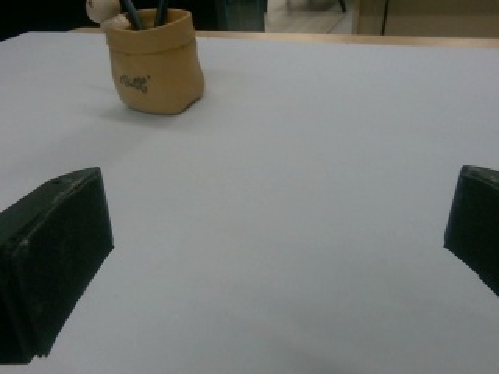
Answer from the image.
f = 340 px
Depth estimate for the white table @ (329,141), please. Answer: Approx. 10.1 inches.
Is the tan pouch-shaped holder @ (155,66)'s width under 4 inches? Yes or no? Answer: Yes.
